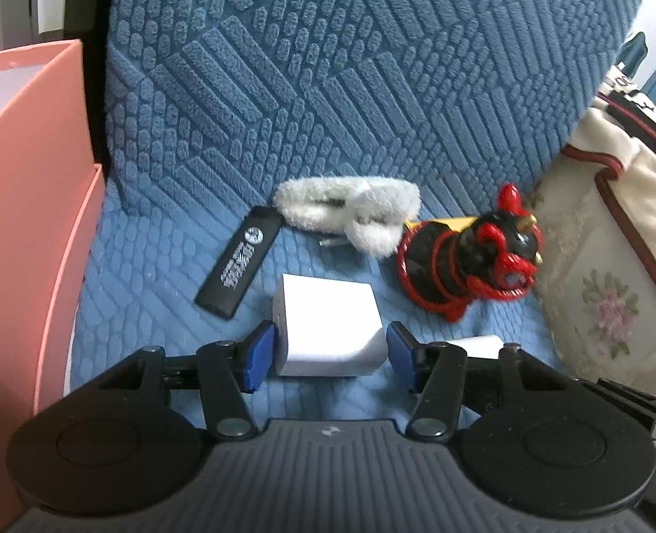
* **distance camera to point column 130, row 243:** 18 cm
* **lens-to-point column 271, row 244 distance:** 21 cm
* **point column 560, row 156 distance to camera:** 25 cm
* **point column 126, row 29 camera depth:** 11 cm
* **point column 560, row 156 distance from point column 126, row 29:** 35 cm
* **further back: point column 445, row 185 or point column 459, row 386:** Point column 445, row 185
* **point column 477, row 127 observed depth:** 21 cm
